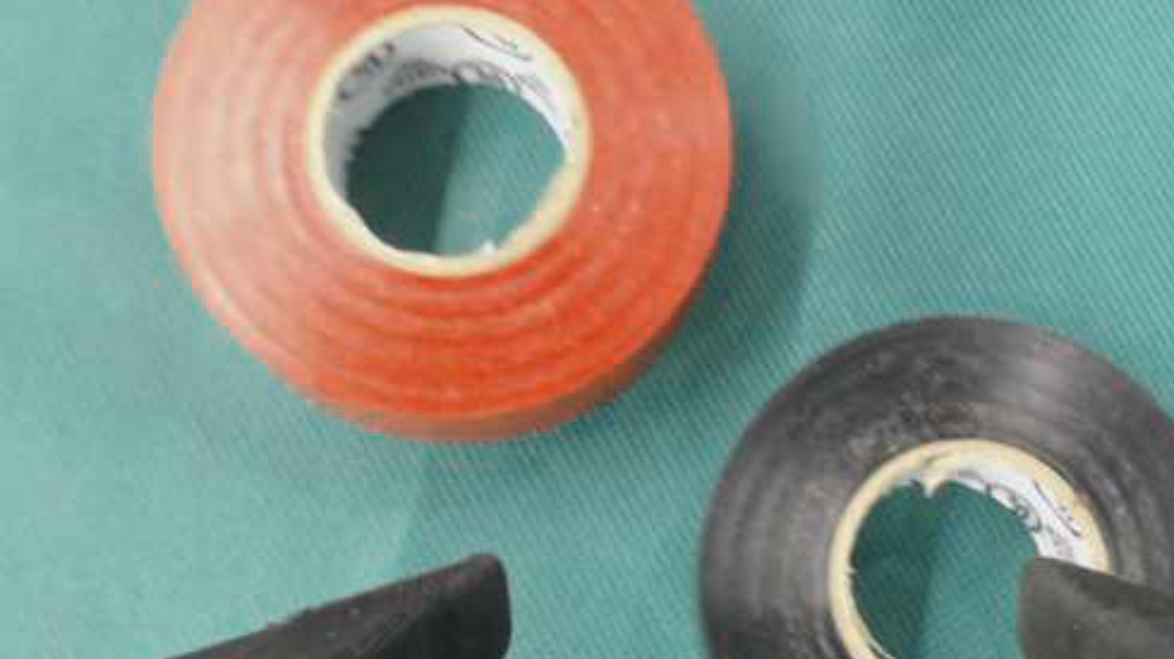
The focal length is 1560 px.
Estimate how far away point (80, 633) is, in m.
0.206
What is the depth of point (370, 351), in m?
0.196
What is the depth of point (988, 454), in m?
0.201
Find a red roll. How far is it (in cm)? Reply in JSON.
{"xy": [504, 339], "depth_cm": 19.7}
